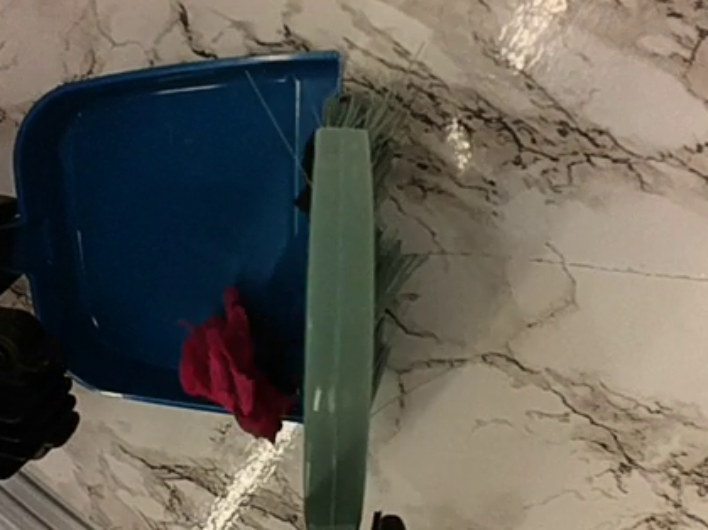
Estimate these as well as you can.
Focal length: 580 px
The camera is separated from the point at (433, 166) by 17.8 cm.
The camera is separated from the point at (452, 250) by 18.4 cm.
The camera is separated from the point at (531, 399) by 19.2 cm.
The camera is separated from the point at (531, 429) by 19.5 cm.
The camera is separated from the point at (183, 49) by 18.5 cm.
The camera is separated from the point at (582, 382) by 18.6 cm.
